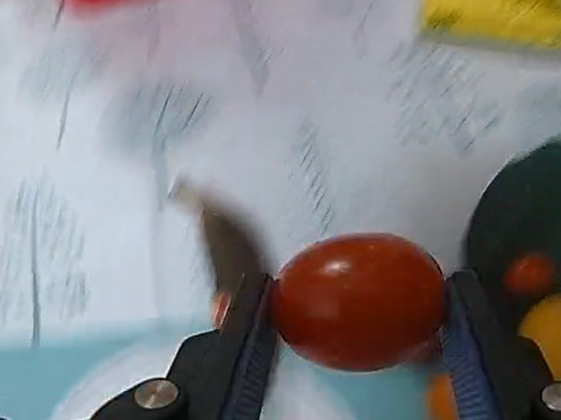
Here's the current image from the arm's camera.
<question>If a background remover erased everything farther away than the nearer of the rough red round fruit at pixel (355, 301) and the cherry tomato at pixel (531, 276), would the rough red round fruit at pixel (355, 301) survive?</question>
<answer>yes</answer>
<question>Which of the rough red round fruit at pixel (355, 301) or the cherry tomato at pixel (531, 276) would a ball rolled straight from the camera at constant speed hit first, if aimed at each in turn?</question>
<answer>the rough red round fruit</answer>
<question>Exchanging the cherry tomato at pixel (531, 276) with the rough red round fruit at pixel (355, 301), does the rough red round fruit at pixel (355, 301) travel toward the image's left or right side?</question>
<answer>right</answer>
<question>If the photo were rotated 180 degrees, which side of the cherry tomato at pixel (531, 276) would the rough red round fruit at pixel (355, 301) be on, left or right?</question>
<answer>right</answer>
